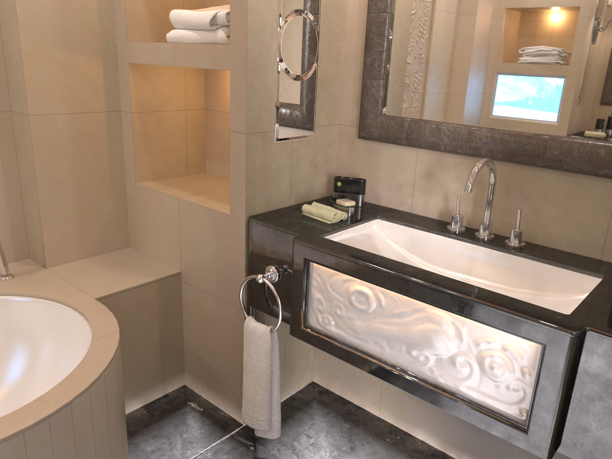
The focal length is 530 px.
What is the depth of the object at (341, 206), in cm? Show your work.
Endpoints: (330, 199), (354, 213)
Physical size ~ 10.2 cm
Size in pixels = sqrt((354 - 330)**2 + (213 - 199)**2) = 28 px
Distance = focal length * physical size / size in pixels = 530 * 10.2 / 28 = 193.1 cm
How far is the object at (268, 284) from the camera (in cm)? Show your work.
Endpoints: (267, 266), (274, 331)
Physical size ~ 21.7 cm
Size in pixels = sqrt((274 - 267)**2 + (331 - 266)**2) = 65 px
Distance = focal length * physical size / size in pixels = 530 * 21.7 / 65 = 176.9 cm
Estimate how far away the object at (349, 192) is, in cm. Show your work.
Endpoints: (333, 191), (365, 191)
Physical size ~ 12.1 cm
Size in pixels = 365 - 333 = 32 px
Distance = focal length * physical size / size in pixels = 530 * 12.1 / 32 = 200.4 cm
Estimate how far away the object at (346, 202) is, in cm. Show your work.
Endpoints: (335, 201), (355, 203)
Physical size ~ 7.3 cm
Size in pixels = sqrt((355 - 335)**2 + (203 - 201)**2) = 20 px
Distance = focal length * physical size / size in pixels = 530 * 7.3 / 20 = 193.4 cm
